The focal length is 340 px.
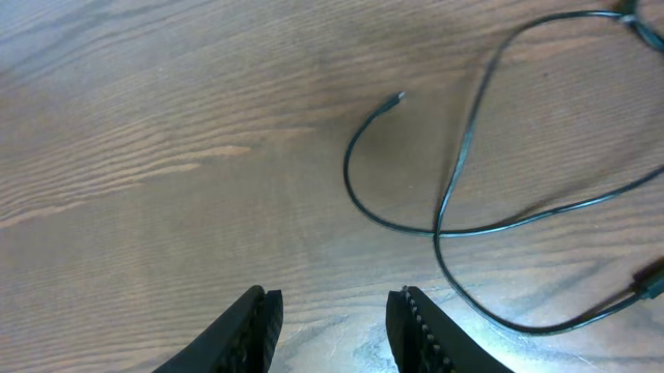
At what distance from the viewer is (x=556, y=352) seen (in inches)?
10.29

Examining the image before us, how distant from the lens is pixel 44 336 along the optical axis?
0.376 metres

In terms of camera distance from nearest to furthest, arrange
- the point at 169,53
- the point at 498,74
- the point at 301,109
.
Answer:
the point at 498,74
the point at 301,109
the point at 169,53

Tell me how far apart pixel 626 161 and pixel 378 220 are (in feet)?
0.685

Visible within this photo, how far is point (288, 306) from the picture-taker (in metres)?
0.317

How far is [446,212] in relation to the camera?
29.9 centimetres

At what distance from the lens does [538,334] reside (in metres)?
0.266

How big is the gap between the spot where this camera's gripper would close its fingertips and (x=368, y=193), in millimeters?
227

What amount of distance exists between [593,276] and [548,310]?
4.5cm

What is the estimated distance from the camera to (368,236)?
1.021 feet

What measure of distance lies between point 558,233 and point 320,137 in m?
0.227

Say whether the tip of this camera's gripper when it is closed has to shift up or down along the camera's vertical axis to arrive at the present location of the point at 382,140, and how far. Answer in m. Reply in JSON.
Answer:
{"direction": "up", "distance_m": 0.078}

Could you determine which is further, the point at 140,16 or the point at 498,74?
the point at 140,16

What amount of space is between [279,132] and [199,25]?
181mm

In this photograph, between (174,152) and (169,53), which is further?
(169,53)

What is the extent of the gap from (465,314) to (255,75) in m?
0.316

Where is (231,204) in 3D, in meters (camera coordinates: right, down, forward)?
(-0.106, 0.018, 0.350)

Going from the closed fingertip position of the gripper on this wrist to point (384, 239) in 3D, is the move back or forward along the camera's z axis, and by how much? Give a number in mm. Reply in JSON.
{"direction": "forward", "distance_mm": 212}

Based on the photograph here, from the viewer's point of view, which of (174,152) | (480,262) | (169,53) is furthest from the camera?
(169,53)

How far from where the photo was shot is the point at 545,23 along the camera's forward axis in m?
0.307

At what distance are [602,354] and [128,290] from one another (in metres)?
0.440

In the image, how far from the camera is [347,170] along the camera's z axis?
327 millimetres

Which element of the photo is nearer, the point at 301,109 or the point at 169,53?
the point at 301,109

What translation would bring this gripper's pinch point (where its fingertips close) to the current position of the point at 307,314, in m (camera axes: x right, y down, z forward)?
(-0.024, 0.085, 0.216)

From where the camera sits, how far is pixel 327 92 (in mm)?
347

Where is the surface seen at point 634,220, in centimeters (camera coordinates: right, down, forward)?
(23.8, 2.6, 26.4)

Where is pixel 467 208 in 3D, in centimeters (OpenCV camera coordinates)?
(11.7, 1.9, 29.5)
